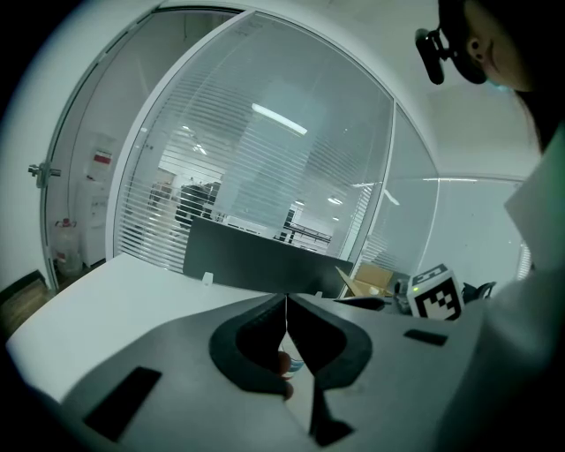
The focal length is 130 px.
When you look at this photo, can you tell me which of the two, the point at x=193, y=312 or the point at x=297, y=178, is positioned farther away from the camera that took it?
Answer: the point at x=297, y=178
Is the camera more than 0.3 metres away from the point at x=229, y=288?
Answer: yes
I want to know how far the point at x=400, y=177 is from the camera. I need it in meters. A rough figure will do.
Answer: 0.79 metres
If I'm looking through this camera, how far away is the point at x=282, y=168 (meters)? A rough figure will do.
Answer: 0.56 metres
